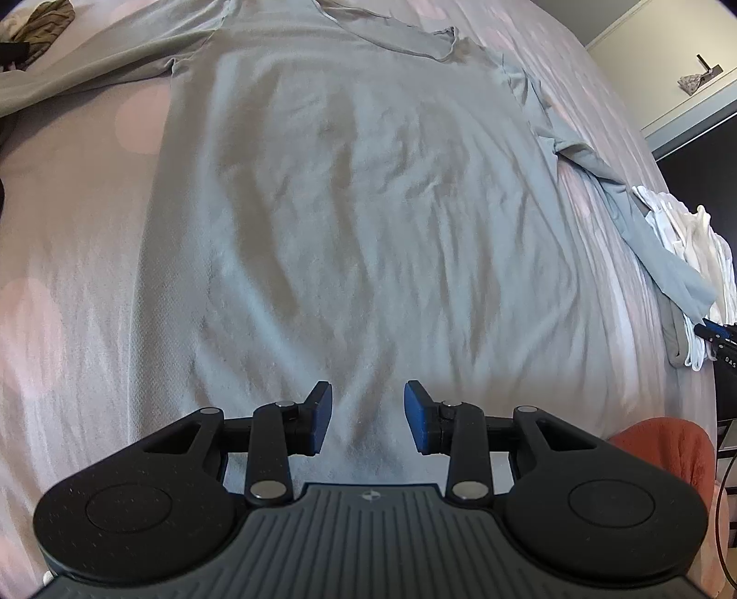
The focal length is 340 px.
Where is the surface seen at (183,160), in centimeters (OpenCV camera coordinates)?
(-11.3, -8.8, 17.2)

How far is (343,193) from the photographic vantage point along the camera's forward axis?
0.211m

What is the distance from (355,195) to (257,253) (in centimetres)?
7.8

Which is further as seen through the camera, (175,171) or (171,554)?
(175,171)

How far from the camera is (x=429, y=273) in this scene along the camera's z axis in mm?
221

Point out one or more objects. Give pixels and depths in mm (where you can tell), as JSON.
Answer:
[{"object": "olive garment", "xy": [41, 18]}, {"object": "grey-blue long-sleeved shirt", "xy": [359, 184], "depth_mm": 218}]

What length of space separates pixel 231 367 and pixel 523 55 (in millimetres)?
652

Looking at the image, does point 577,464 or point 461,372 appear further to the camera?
point 461,372

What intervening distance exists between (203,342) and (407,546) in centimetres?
14.4

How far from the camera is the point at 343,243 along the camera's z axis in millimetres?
202

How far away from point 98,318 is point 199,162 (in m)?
0.107

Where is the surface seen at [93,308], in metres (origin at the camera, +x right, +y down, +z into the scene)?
(-0.144, 0.002, 0.135)

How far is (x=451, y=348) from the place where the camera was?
0.700 feet

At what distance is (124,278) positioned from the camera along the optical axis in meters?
0.146

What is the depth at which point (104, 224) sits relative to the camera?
5.73 inches

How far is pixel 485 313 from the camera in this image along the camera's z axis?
0.231 m

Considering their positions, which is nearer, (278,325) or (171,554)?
(171,554)

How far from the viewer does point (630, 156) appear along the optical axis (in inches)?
21.57
